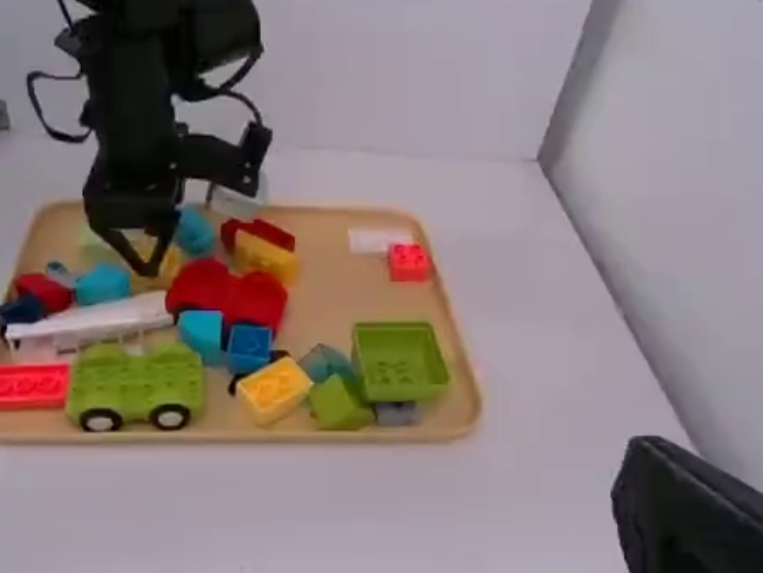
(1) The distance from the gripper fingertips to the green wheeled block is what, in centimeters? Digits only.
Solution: 41.2
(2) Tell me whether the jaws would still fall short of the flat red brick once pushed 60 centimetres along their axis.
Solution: No
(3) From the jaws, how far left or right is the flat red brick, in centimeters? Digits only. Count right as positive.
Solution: -20.2
